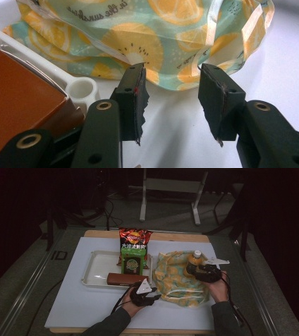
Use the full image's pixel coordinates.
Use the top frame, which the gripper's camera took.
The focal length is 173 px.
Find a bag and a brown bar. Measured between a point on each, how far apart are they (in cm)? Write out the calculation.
Bag: pixel (147, 25), depth: about 9.4 cm
Brown bar: pixel (20, 92), depth: about 6.0 cm
Gap across the image: about 5.4 cm
Depth gap = 9.4 - 6.0 = 3.4 cm
Total distance = sqrt(gap across the image^2 + depth gap^2) = sqrt(5.4^2 + 3.4^2) = 6.4 cm
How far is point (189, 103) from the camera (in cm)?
13.6
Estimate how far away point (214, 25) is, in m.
0.105
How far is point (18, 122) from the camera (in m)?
0.053
